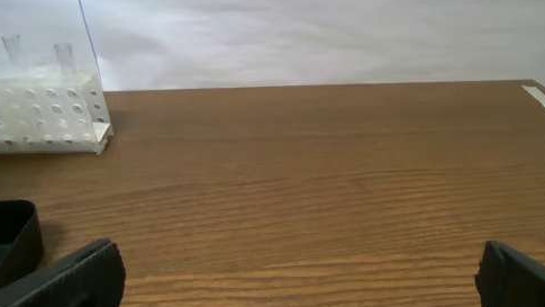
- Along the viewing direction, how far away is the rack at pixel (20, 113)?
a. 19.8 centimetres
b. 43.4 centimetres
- b
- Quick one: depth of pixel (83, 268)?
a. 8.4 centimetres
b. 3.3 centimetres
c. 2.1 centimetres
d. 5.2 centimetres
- a
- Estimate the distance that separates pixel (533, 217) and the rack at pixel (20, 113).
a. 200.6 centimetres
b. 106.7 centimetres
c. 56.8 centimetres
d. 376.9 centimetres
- c
